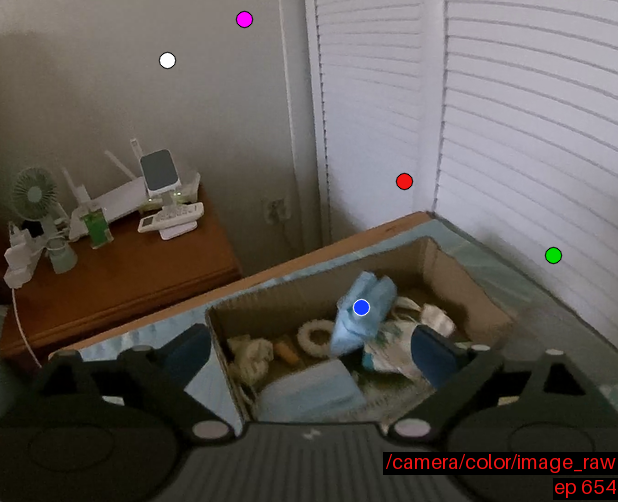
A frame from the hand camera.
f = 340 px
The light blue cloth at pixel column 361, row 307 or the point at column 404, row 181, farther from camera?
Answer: The point at column 404, row 181, it's more distant.
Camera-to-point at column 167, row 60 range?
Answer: The depth is 65.7 centimeters.
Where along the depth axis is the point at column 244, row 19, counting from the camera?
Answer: I'd estimate 68.0 centimeters.
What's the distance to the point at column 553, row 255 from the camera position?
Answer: Depth: 33.3 centimeters.
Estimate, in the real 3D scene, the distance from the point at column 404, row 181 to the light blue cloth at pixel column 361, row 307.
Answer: Around 40.2 centimeters.
